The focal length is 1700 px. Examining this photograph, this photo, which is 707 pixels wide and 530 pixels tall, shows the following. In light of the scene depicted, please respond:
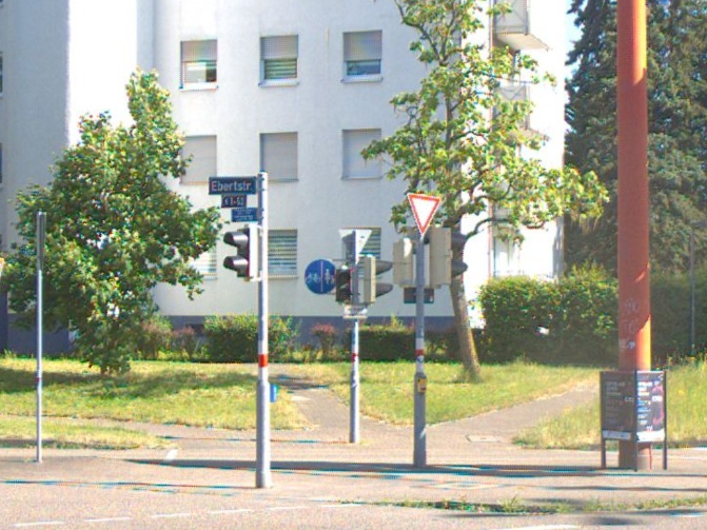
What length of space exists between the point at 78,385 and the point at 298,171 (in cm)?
1379

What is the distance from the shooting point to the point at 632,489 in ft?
64.2

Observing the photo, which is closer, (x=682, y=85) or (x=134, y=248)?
(x=134, y=248)

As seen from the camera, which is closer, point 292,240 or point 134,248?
point 134,248

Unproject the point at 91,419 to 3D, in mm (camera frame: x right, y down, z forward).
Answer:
(-5398, 3045, 35060)

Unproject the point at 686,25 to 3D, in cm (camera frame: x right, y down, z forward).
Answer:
(1414, -967, 7241)

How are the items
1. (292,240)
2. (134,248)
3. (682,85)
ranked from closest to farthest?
1. (134,248)
2. (292,240)
3. (682,85)

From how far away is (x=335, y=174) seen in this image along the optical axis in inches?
1991

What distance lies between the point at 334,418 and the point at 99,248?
9287 mm

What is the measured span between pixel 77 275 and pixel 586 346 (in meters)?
13.1

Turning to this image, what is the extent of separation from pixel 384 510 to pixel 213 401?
18.6 m

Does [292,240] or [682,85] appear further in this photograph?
[682,85]

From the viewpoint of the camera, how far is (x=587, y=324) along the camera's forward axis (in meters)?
42.8

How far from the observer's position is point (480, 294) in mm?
43051

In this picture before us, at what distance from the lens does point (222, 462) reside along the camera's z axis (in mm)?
24196

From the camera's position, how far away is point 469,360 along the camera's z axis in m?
38.0

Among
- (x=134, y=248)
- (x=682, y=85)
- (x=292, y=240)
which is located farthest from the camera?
(x=682, y=85)

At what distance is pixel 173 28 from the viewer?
172 ft

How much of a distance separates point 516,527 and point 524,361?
24593 mm

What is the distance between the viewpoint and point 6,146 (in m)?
54.3

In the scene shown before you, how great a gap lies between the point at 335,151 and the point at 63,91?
805cm

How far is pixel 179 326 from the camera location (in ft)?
171

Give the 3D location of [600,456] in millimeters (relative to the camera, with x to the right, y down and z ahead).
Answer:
(3834, 2835, 26298)
